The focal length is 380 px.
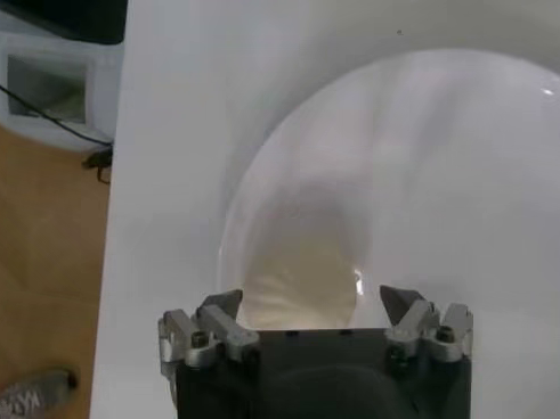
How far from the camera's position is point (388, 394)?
12.7 centimetres

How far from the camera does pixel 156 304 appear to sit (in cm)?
29.1

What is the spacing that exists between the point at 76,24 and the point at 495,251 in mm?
828

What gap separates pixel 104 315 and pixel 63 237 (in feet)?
2.945

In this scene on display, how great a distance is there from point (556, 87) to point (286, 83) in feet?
0.616

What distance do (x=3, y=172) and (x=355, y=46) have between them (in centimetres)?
113.3

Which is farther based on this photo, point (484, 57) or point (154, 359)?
point (154, 359)

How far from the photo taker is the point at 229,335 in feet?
0.515

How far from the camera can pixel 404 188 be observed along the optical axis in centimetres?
27.1

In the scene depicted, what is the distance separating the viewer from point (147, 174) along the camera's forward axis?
290 millimetres

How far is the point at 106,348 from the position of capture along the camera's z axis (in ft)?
0.962

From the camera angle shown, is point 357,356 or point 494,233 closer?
point 357,356

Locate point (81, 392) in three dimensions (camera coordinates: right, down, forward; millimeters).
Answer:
(-556, 514, 1072)

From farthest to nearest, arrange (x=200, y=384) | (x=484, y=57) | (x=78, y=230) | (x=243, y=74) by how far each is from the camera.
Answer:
(x=78, y=230) > (x=243, y=74) > (x=484, y=57) > (x=200, y=384)

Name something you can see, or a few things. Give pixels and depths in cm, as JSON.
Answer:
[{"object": "baozi", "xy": [294, 285], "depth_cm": 27.9}]

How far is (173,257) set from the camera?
28.9 cm

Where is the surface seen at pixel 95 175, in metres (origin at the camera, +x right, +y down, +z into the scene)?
(-0.496, -0.090, 1.041)

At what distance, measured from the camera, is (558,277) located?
0.265m
